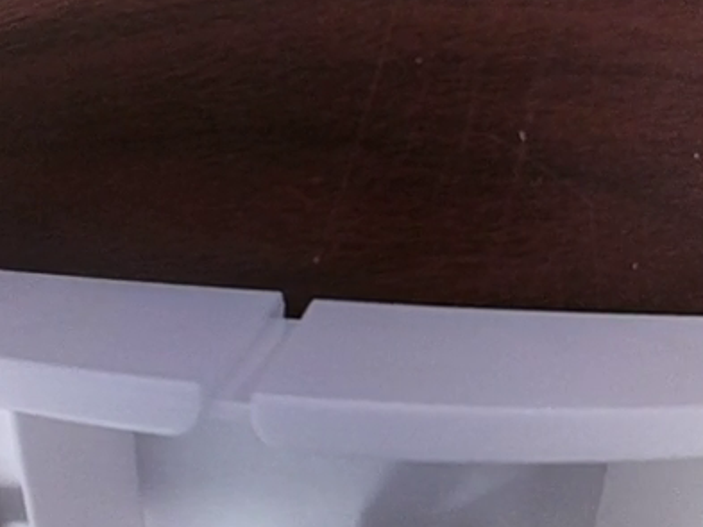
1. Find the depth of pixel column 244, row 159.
9 cm.
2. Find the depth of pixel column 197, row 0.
9 cm.
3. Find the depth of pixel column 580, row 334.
7 cm.
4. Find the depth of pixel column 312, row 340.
7 cm.
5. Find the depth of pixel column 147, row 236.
9 cm.
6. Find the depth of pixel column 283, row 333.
7 cm.
